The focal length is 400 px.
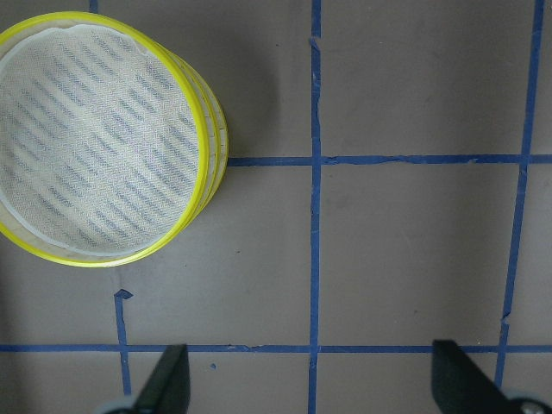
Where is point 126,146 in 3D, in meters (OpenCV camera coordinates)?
(-0.142, -0.057, 0.376)

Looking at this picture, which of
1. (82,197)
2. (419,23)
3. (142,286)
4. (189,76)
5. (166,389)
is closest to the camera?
(166,389)

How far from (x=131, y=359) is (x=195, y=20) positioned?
0.422 meters

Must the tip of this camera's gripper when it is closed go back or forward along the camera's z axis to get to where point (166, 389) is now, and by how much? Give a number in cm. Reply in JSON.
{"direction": "back", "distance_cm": 4.2}

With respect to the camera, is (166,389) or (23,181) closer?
(166,389)

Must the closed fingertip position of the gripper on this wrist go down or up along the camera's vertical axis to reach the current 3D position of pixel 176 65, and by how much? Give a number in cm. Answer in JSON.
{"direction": "up", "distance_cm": 17.3}

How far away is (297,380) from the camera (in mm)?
520

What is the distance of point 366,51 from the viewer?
43.5 cm

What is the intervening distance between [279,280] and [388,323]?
0.480ft

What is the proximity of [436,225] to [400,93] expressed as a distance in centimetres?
15.9

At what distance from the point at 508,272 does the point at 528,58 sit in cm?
24.5

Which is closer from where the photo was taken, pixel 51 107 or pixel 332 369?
pixel 51 107

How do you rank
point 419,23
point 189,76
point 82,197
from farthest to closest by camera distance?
point 419,23, point 82,197, point 189,76

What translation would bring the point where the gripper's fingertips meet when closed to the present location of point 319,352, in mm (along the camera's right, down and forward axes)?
(41, 127, 350)

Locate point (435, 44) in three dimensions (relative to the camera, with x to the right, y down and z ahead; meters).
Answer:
(0.170, -0.175, 0.432)

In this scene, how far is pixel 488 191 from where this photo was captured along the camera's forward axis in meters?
0.462

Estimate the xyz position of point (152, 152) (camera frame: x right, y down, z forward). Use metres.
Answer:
(-0.118, -0.051, 0.376)

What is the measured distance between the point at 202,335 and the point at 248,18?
38.1 centimetres

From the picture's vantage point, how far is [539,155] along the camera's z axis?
453 mm

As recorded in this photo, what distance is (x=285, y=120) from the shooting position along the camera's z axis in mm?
452

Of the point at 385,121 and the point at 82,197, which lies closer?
the point at 82,197

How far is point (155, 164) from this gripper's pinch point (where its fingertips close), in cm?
27.1

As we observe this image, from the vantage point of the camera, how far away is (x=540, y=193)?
1.514 feet

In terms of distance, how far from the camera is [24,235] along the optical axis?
0.365 meters

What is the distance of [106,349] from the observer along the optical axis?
0.519m

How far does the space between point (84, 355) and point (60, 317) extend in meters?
0.059

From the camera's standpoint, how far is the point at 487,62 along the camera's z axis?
43.4cm
